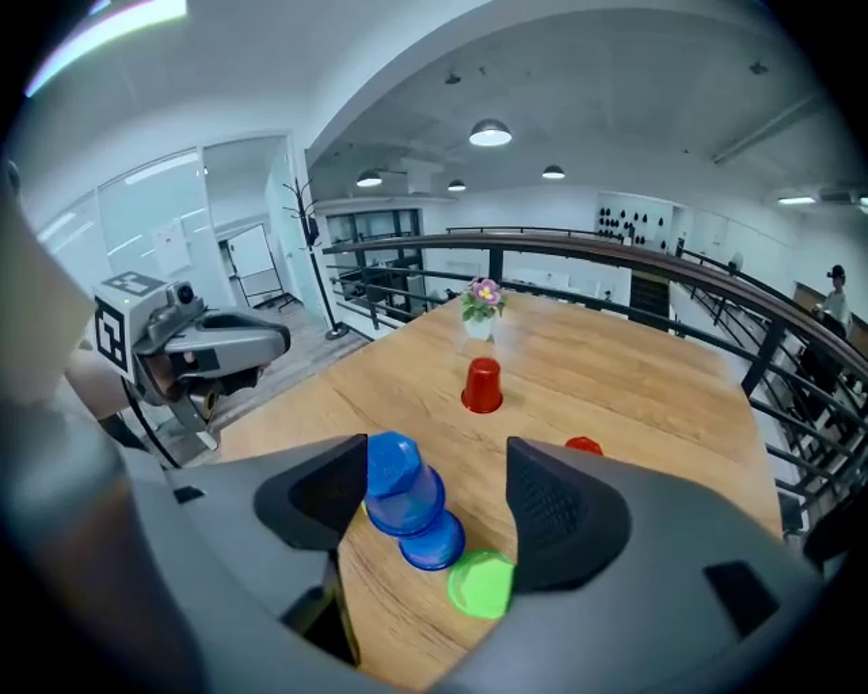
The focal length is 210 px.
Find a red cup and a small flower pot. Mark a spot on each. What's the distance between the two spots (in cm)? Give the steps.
Red cup: at (483, 384), depth ≈ 30.6 cm
Small flower pot: at (478, 304), depth ≈ 44.0 cm
Difference in the image plane ≈ 14.9 cm
Depth difference = 44.0 − 30.6 = 13.4 cm
Total distance = √(difference in the image plane² + depth difference²) = √(14.9² + 13.4²) = 20.0 cm
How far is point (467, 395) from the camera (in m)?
0.336
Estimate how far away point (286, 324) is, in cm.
279.0
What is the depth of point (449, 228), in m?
6.175
